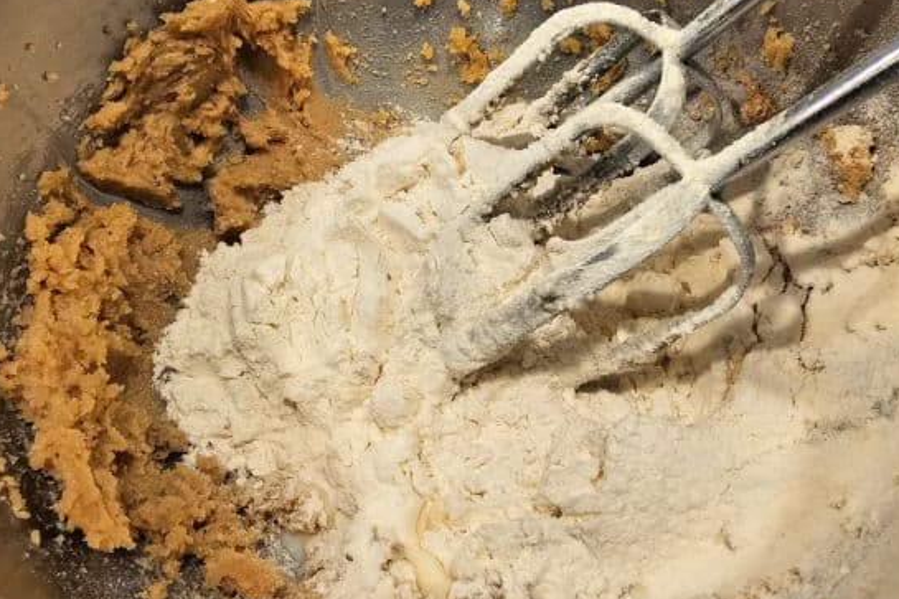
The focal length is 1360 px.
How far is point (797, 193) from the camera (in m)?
0.324
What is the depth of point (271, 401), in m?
0.317
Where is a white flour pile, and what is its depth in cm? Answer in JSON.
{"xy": [533, 448], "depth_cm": 30.1}
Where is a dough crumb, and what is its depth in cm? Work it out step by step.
Position in the image: (850, 159)
Edges: (845, 126), (855, 202)
Apparent size = sqrt((855 - 845)**2 + (202 - 126)**2) = 77 px
Real size ~ 1.8 cm
Depth = focal length * real size / apparent size = 1360 * 1.8 / 77 = 31.8 cm
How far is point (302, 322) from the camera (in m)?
0.312
